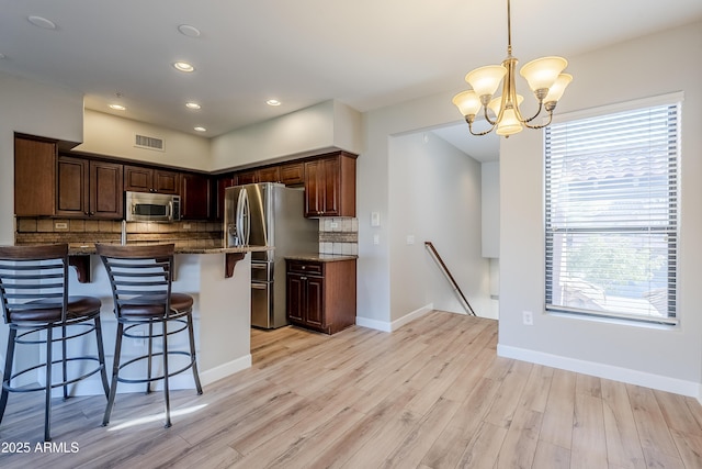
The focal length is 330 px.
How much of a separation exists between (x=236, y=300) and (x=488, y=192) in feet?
20.5

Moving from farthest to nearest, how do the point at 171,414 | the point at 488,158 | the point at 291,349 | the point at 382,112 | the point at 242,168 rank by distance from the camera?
the point at 488,158 > the point at 242,168 > the point at 382,112 > the point at 291,349 > the point at 171,414

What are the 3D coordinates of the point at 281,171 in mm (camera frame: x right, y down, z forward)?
(-983, -883, 4645)

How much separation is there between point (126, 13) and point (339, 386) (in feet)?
10.2

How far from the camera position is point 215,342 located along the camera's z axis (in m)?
2.69

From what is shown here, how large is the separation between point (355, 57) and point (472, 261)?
5208 mm

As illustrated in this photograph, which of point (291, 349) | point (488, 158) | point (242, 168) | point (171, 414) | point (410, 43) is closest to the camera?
point (171, 414)

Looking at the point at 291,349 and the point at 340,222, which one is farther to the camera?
the point at 340,222

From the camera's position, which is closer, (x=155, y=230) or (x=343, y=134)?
(x=343, y=134)

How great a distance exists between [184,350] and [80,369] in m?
0.76

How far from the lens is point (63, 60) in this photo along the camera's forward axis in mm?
2918

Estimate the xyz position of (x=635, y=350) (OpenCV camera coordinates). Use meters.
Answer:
(2.25, 0.92, 2.61)

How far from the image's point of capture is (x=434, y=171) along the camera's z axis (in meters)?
5.25

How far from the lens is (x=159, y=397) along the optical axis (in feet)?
7.95

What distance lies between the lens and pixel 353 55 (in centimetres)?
285

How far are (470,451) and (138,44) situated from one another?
3709 mm

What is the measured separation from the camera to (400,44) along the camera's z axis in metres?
2.68

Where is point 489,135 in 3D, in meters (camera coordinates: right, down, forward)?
(2.19, -1.56, 5.20)

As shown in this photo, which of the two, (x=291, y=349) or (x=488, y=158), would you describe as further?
(x=488, y=158)

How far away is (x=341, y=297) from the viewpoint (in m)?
4.06

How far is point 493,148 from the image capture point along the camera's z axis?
6.11m

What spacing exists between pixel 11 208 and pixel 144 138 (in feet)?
6.12

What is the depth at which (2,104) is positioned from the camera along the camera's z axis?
123 inches
